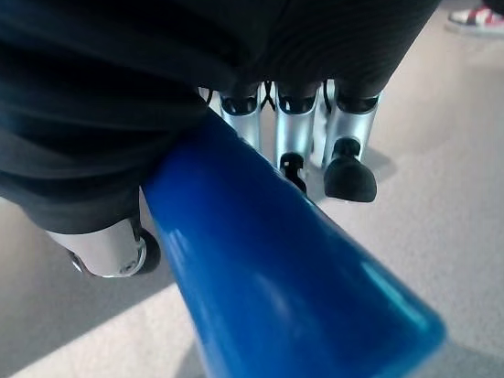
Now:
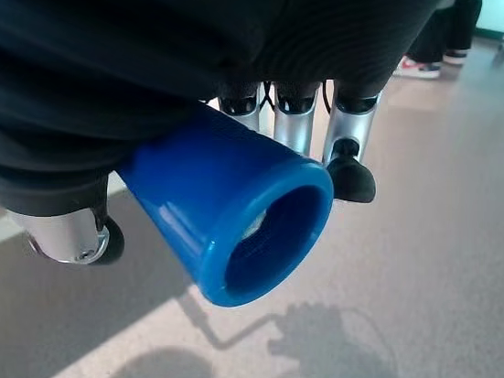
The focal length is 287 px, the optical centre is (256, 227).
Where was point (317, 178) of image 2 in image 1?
moved
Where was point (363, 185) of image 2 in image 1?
on the gripper
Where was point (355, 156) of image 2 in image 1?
on the gripper
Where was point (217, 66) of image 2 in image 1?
on the gripper
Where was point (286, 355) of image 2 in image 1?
hidden
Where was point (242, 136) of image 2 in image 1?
on the gripper
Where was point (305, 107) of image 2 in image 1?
on the gripper
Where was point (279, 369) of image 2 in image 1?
hidden
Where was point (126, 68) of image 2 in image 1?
on the gripper
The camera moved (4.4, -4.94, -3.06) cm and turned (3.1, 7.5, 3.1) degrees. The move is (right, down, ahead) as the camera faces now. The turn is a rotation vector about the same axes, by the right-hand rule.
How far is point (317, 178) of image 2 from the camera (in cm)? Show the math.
In image 1: it moved, so can't triangulate
Depth by eye ~ 8.2 cm
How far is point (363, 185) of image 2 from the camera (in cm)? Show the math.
In image 1: it moves with the camera, so can't triangulate
Depth by eye ~ 13.2 cm
